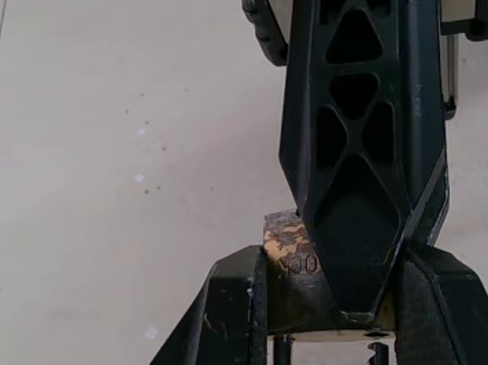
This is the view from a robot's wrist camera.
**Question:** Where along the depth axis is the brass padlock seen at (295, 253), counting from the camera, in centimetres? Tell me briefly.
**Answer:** Around 9.1 centimeters.

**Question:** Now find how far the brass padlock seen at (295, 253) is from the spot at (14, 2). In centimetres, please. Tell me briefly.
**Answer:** Roughly 42.2 centimeters.

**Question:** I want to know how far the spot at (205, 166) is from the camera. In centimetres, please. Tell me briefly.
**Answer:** 27.0 centimeters or so.

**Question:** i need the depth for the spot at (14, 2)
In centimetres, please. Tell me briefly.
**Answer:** Approximately 43.7 centimeters.

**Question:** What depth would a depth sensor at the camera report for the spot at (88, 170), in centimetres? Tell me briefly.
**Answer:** Close to 28.9 centimeters.

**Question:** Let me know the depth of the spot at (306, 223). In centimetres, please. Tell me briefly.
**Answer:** Looks like 9.1 centimeters.

